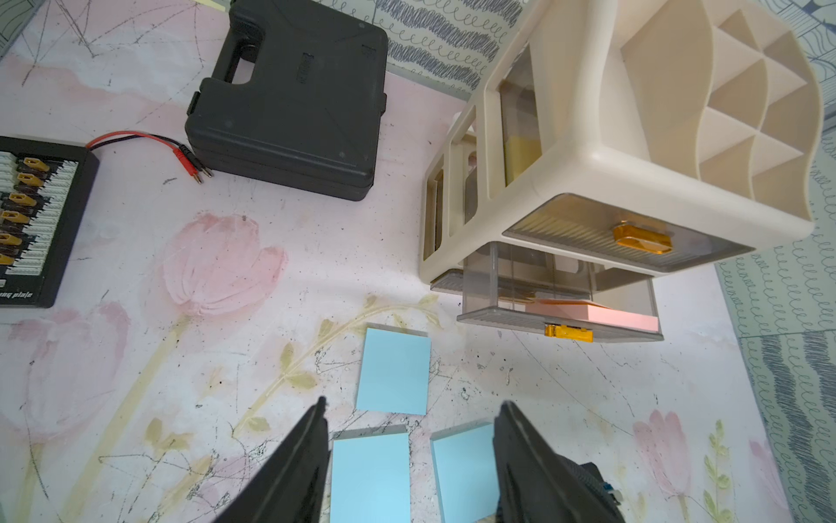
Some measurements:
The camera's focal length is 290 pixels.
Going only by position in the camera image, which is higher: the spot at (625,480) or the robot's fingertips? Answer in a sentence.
In the camera image, the robot's fingertips appear higher than the spot at (625,480).
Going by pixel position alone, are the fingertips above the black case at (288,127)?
No.
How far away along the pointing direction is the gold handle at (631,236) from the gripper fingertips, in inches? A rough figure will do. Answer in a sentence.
The along-axis distance from the fingertips to the gold handle at (631,236) works out to 5 inches.
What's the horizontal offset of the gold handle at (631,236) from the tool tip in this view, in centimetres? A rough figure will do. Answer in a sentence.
The side offset from the fingertips to the gold handle at (631,236) works out to 15 centimetres to the right.
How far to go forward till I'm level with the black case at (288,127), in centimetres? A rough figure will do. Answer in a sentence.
Ignoring sideways offset, the black case at (288,127) is ahead of the fingertips along the gripper's axis by 27 centimetres.
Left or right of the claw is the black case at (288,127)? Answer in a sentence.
To bring the tool in line with the black case at (288,127), nudge it left.
